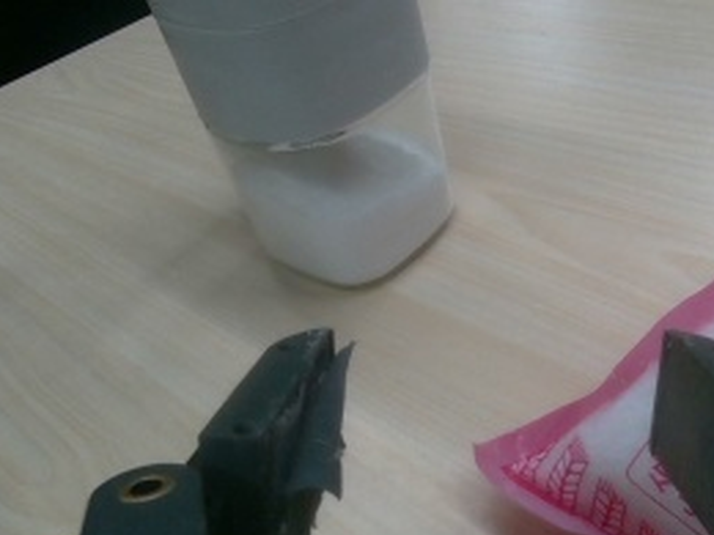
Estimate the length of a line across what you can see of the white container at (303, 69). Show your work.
Real span: about 7.7 cm
Opposite edges: (220, 148), (434, 113)
Span in pixels = sqrt((434 - 220)^2 + (148 - 113)^2) = 217 px
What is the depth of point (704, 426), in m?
0.086
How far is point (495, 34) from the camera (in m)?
0.379
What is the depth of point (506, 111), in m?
0.313
